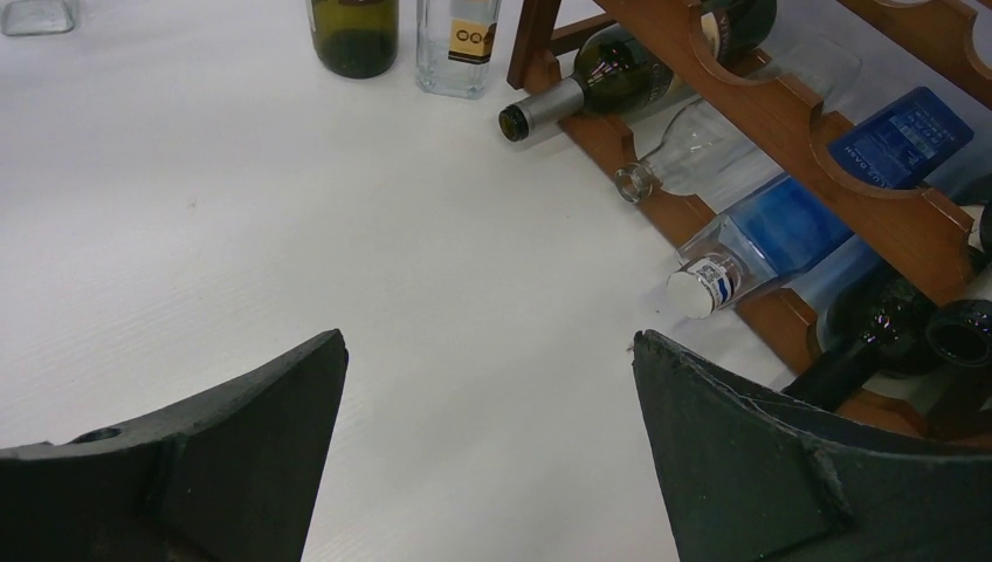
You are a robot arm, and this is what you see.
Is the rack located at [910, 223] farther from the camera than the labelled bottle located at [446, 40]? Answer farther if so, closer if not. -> Closer.
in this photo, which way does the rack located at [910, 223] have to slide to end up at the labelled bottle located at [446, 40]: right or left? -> Left.
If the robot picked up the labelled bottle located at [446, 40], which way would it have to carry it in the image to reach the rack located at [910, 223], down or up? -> Down.
